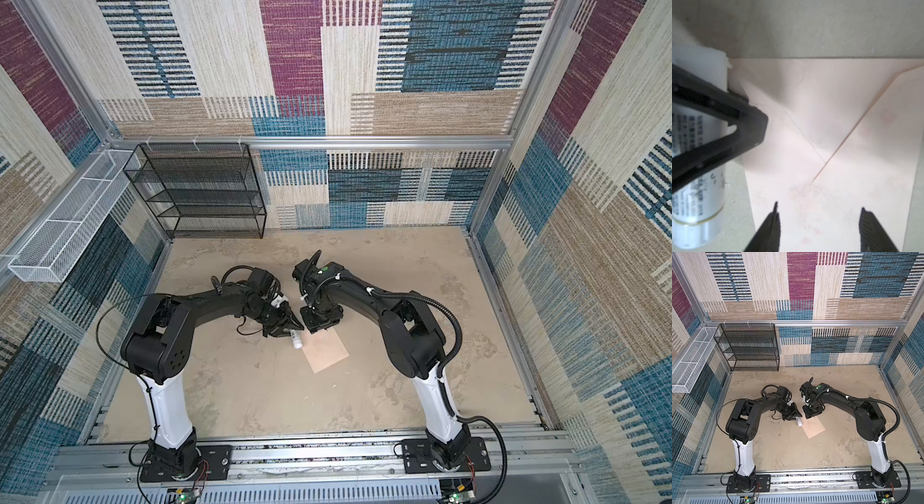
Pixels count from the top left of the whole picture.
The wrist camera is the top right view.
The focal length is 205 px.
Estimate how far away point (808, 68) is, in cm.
10.9
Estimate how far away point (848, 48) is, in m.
0.103
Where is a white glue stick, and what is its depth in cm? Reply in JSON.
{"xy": [696, 204], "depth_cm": 9.5}
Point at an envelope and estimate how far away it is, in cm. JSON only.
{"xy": [847, 107], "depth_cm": 11.4}
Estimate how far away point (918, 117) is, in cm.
11.0
